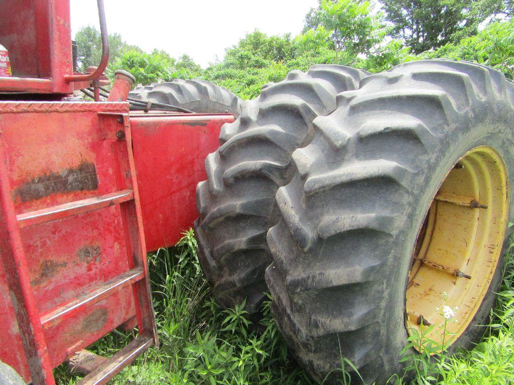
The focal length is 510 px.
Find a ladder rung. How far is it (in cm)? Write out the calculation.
Location: (73, 208)
Endpoints: (18, 221), (133, 194)
Apparent size = sqrt((133 - 18)^2 + (221 - 194)^2) = 118 px
Physical size ≈ 42.7 cm
Distance from the camera = focal length * physical size / apparent size = 510 * 42.7 / 118 = 184.6 cm
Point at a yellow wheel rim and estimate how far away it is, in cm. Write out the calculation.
Location: (459, 244)
Endpoints: (430, 339), (490, 148)
Apparent size = sqrt((490 - 430)^2 + (339 - 148)^2) = 200 px
Physical size ≈ 98.6 cm
Distance from the camera = focal length * physical size / apparent size = 510 * 98.6 / 200 = 251.4 cm
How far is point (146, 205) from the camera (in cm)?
245.8
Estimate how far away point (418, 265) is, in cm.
267.9
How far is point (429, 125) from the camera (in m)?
1.941
